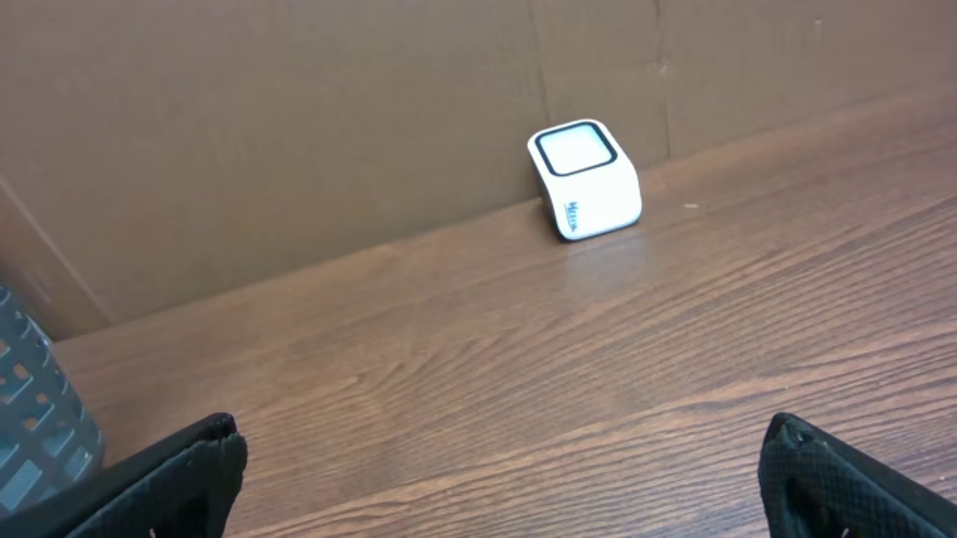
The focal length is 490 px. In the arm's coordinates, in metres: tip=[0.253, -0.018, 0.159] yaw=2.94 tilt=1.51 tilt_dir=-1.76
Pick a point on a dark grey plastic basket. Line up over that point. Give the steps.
Dark grey plastic basket: pixel (51, 440)
Going straight down, the gripper lands: below the picture
Error right in the picture ≈ -0.299 m
Error up in the picture ≈ 0.143 m
Picture right, in the arm's axes = (cos(yaw), sin(yaw)) = (cos(2.94), sin(2.94)) = (-0.980, 0.200)
Picture up, in the arm's axes = (-sin(yaw), cos(yaw)) = (-0.200, -0.980)
Move = error right · picture right + error up · picture up = -0.299 · (-0.980, 0.200) + 0.143 · (-0.200, -0.980) = (0.264, -0.200) m
New position = tip + move = (0.253, -0.018) + (0.264, -0.200) = (0.517, -0.218) m
Length of the move = √(0.264² + (-0.200)²) = 0.331 m
Lined up already (within 0.02 m)? 0.331 ≥ 0.02, so no
